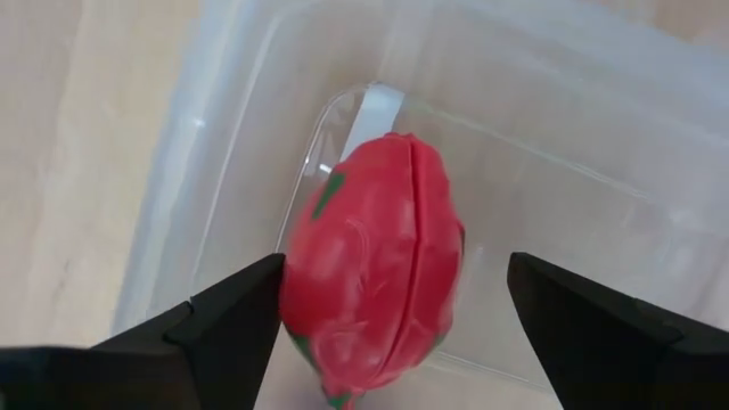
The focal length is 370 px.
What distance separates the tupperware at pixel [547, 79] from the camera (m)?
0.121m.
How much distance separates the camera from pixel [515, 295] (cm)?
I'd estimate 10.3cm.
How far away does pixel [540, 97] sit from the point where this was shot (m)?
Pixel [540, 97] sits about 0.122m away.
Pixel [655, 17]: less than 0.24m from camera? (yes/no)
yes
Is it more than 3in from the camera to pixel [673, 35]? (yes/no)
yes
